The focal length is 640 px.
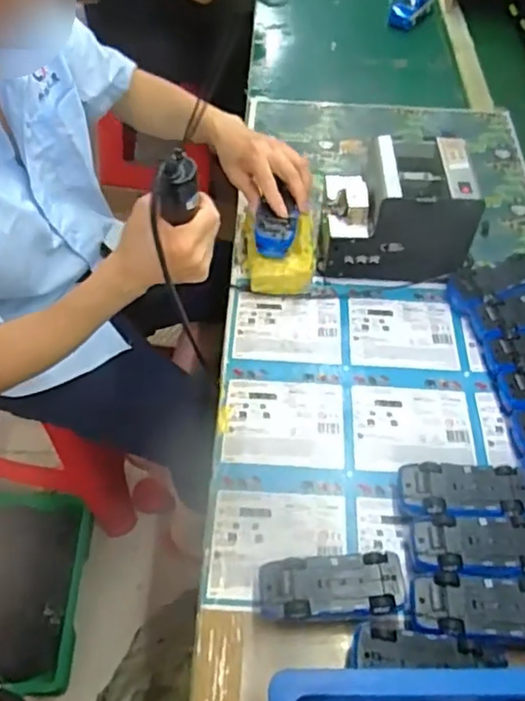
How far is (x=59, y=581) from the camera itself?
1263mm

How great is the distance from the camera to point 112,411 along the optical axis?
36.16 inches

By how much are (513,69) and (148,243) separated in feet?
3.03

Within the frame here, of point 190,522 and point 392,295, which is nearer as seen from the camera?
point 392,295

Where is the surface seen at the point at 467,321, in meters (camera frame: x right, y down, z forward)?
(0.260, -0.037, 0.803)

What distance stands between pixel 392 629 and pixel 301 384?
0.946ft

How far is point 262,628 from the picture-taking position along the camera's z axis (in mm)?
593

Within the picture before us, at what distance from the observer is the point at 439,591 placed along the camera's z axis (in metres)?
0.57

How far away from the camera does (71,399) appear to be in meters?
0.91

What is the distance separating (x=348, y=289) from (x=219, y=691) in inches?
19.39

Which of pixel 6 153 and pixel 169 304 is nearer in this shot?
pixel 6 153

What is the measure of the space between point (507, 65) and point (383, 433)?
35.28 inches

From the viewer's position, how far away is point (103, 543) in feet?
4.50

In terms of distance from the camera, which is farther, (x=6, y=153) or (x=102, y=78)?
(x=102, y=78)

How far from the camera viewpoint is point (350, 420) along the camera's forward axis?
2.355 ft

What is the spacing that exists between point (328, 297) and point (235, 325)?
0.13 metres

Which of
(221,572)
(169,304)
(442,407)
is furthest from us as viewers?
(169,304)

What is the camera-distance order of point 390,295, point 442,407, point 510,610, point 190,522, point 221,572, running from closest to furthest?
point 510,610 → point 221,572 → point 442,407 → point 390,295 → point 190,522

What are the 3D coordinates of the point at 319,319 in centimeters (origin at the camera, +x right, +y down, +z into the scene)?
(7.2, -3.9, 80.6)

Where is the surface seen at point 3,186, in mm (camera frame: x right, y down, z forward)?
(-311, -197, 765)

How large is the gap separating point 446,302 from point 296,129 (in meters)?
0.41

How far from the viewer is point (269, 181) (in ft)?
2.69

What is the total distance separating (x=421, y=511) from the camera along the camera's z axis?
62.0 centimetres
